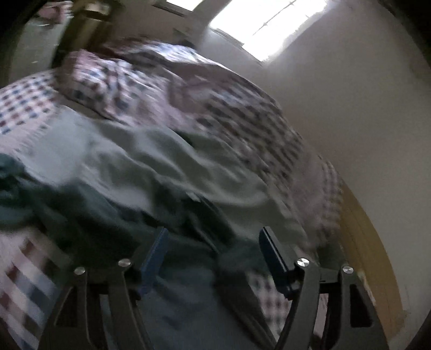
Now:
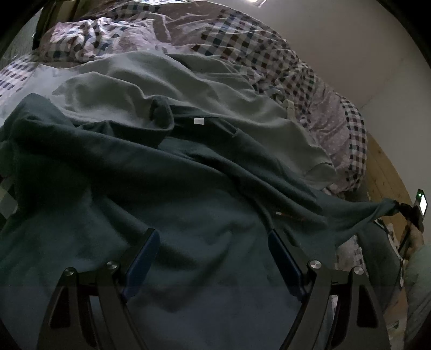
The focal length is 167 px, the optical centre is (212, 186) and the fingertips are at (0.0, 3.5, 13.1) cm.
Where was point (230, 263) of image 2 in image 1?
[213, 308]
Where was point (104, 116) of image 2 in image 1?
[131, 197]
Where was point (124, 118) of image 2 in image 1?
[145, 199]
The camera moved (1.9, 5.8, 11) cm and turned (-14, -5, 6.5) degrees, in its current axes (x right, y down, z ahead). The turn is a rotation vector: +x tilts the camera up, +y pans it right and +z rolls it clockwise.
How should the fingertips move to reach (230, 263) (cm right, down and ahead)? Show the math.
Match in image 1: (213, 308)
Lens distortion: too large to triangulate
Depth by eye ~ 17.2 cm
Right of the camera ~ 2.0 cm
Down from the camera ~ 8.6 cm
Offset = (right, down, depth) - fingertips = (2.0, 8.6, 17.2) - (0.0, 3.5, 13.1) = (2.0, 5.1, 4.1) cm
Between the fingers? no
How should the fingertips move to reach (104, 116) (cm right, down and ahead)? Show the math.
Match in image 1: (131, 197)
Lens distortion: too large to triangulate
Depth by eye ~ 17.2 cm
Right of the camera ~ -14.2 cm
Down from the camera ~ -9.4 cm
Offset = (right, down, depth) - fingertips = (-14.2, -9.4, 17.2) - (0.0, 3.5, 13.1) = (-14.2, -12.9, 4.1) cm
Between the fingers? no
